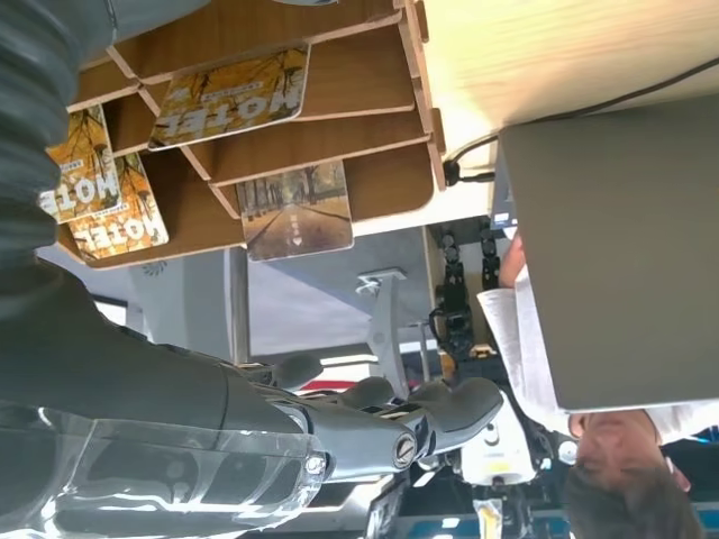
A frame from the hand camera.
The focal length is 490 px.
How far back from the lens is point 179,293? Answer in a sentence.
Answer:
Seen from the camera, point 179,293 lies at a depth of 138.6 cm.
Could you tell me how far apart point 648,207 and point 278,250 really are? Answer in a sentence.
Answer:
As the crow flies, point 648,207 to point 278,250 is 26.1 cm.
Given point 183,231 and point 322,107, return the one farther from the camera. Answer in a sentence.
Answer:
Of point 183,231 and point 322,107, the camera is farther from point 183,231.
Estimate depth: point 469,300. Answer in a sentence.
Answer:
The z-distance from the camera to point 469,300 is 219.7 cm.
